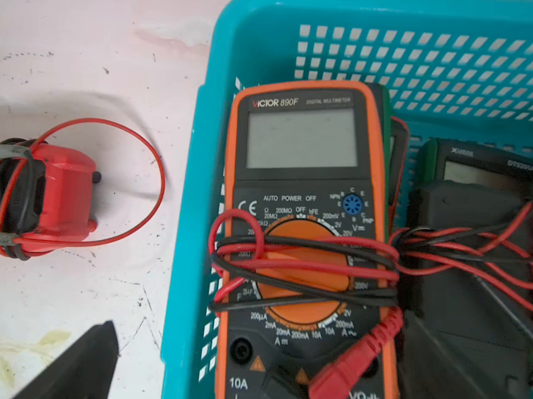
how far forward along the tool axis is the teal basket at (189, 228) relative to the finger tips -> about 2.8 inches
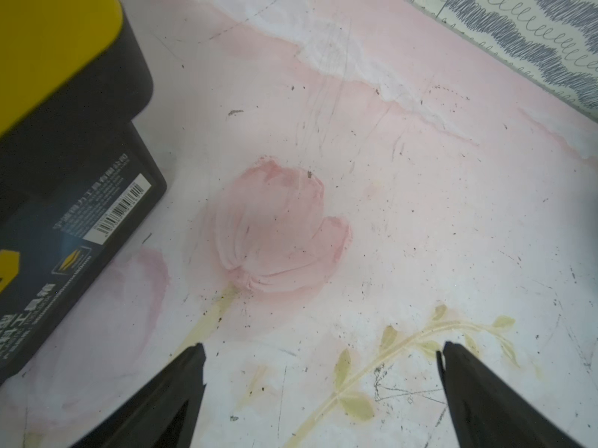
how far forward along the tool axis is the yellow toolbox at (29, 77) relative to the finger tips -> about 0.5 inches
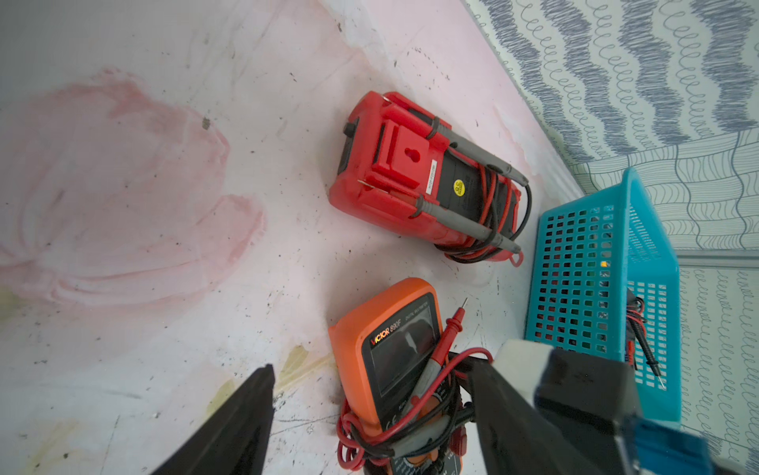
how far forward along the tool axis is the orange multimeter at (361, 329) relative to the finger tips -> about 2.1 inches
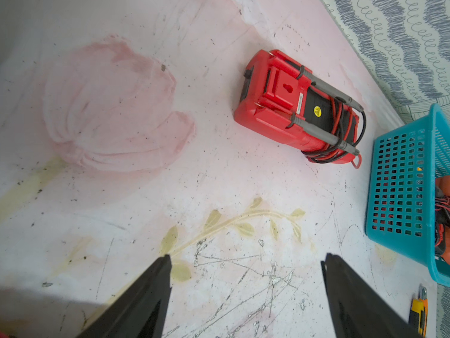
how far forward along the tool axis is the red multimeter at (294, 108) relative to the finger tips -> about 6.3 inches
